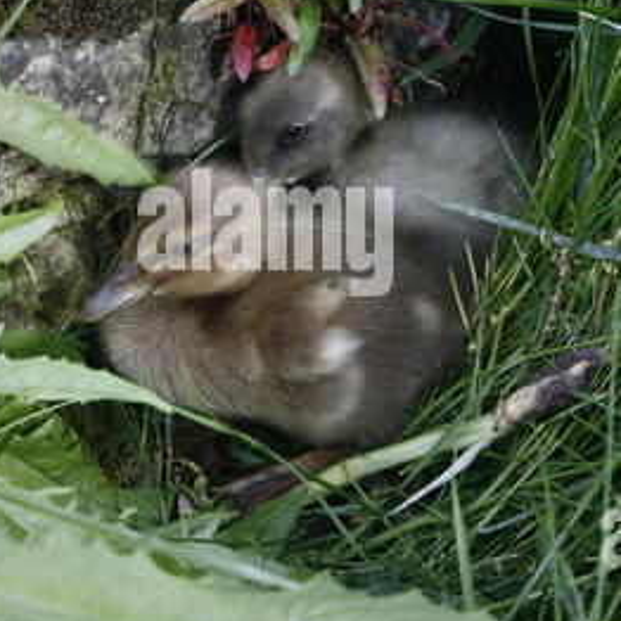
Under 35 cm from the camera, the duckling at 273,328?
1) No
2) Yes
1)
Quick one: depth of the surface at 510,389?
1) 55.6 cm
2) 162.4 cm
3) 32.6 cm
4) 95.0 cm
1)
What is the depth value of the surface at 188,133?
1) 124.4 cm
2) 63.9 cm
2)
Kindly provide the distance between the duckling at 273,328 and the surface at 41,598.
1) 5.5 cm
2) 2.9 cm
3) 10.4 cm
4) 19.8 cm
4)
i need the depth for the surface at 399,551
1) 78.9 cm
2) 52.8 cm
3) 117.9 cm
2)
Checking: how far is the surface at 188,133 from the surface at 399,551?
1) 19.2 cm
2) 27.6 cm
1)
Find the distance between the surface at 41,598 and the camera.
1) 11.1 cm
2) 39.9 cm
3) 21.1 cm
2)
